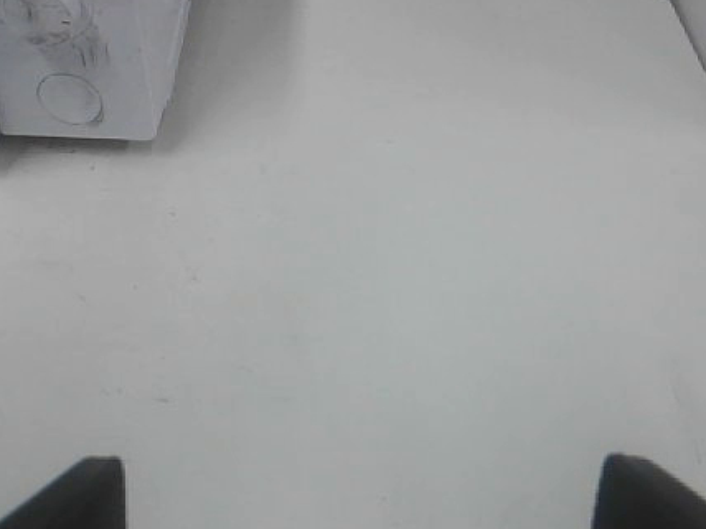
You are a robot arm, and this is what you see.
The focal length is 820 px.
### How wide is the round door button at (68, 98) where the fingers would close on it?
approximately 36 mm

